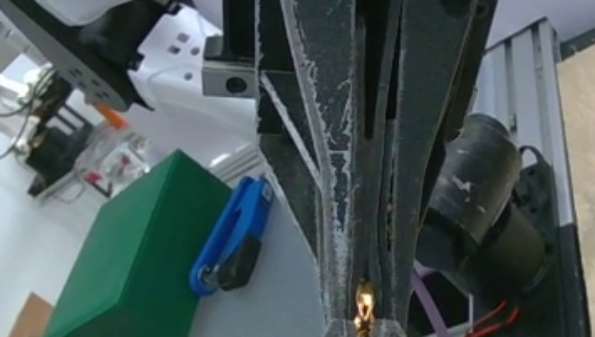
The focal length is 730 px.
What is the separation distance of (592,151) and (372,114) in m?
0.453

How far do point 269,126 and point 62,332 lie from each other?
0.648 m

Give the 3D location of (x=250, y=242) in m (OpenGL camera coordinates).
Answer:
(-0.049, -0.081, -0.790)

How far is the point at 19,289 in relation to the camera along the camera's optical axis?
2785 mm

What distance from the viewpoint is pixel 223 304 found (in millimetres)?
785

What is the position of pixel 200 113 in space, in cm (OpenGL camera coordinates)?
(-6.4, 3.6, -50.8)

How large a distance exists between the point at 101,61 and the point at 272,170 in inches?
13.25

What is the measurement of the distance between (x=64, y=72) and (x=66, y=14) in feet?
0.250

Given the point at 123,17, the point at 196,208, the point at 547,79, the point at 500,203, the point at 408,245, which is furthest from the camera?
the point at 196,208

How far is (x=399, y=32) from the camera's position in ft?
0.520

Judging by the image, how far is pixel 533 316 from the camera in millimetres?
479

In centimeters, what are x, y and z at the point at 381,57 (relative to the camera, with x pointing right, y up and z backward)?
(1.8, 2.3, -15.9)

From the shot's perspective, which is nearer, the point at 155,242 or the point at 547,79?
the point at 547,79

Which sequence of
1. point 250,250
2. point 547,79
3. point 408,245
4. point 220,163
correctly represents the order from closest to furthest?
1. point 408,245
2. point 547,79
3. point 250,250
4. point 220,163

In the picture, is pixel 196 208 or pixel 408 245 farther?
pixel 196 208

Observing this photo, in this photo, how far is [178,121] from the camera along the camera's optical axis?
1011 mm

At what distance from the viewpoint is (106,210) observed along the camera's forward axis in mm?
922

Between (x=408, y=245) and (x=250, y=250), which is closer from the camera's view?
(x=408, y=245)

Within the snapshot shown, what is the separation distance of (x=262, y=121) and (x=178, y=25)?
0.318 metres

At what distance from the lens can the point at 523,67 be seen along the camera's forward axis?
2.257ft

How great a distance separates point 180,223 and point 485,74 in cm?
36.5

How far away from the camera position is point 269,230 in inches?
32.13

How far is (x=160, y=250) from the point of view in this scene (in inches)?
31.07
